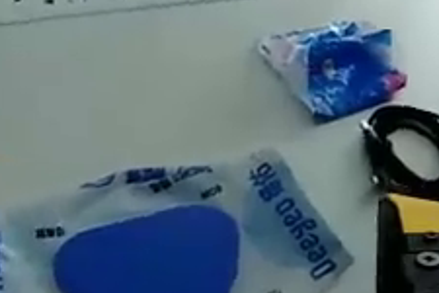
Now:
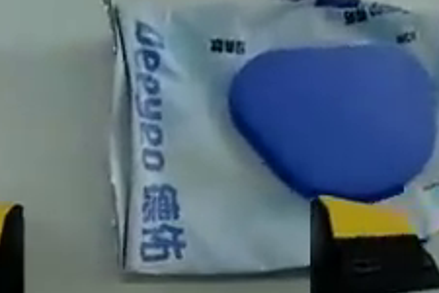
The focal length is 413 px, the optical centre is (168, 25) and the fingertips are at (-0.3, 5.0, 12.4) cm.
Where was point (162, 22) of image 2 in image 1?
out of view
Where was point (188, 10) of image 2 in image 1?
[17, 211]
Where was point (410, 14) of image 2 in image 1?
[214, 171]
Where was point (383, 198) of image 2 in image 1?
out of view
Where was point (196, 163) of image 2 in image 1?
out of view
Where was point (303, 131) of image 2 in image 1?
[110, 288]
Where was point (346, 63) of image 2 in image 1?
[151, 228]
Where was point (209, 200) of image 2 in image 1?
out of view
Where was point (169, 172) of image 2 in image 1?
out of view
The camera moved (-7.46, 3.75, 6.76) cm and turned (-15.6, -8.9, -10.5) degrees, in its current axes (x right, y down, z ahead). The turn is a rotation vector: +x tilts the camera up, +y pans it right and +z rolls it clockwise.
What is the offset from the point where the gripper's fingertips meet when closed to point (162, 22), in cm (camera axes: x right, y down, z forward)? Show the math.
Match in image 1: out of view, so can't triangulate
Depth by eye: about 17.2 cm
Right of the camera = (x - centre x) * depth / focal length = (162 - 168) * 17.2 / 413 = -0.2 cm
Down from the camera = (y - centre y) * depth / focal length = (22 - 25) * 17.2 / 413 = -0.1 cm
Offset = (right, down, depth) - fingertips = (-0.2, -0.1, 17.2) - (-0.3, 5.0, 12.4) = (0.1, -5.1, 4.8) cm
Between the fingers? no
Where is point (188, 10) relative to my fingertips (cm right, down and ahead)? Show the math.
Match in image 1: (17, 211)
Lens distortion: too large to triangulate
Depth by eye: about 18.5 cm
Right of the camera = (x - centre x) * depth / focal length = (188 - 168) * 18.5 / 413 = 0.9 cm
Down from the camera = (y - centre y) * depth / focal length = (10 - 25) * 18.5 / 413 = -0.7 cm
Offset = (right, down, depth) - fingertips = (0.9, -0.7, 18.5) - (-0.3, 5.0, 12.4) = (1.2, -5.7, 6.1) cm
Between the fingers? no
